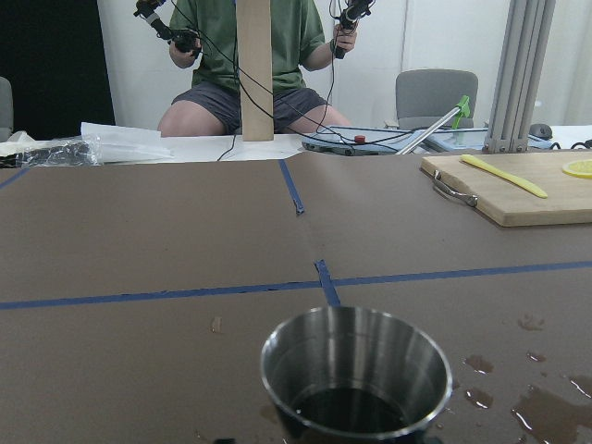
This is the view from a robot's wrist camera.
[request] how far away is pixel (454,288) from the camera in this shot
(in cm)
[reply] 36 cm
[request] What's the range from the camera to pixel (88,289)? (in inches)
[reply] 14 in
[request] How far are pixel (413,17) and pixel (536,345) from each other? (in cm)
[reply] 259 cm
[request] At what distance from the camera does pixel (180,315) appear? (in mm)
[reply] 325 mm
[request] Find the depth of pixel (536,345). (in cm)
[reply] 29 cm
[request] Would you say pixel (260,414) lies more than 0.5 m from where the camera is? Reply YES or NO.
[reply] NO
